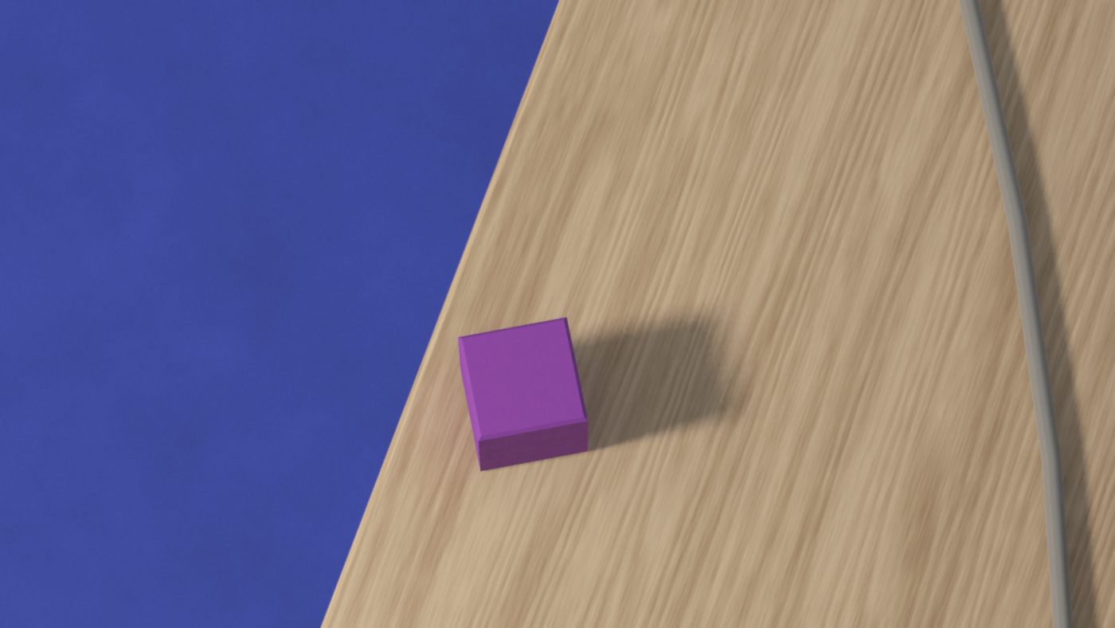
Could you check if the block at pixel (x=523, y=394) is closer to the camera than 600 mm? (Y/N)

N.

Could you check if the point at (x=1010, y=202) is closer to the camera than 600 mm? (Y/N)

N.

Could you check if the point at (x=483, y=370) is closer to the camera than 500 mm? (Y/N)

N.

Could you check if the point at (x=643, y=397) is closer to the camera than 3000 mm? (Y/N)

Y.

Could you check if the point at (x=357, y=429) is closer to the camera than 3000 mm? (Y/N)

Y.

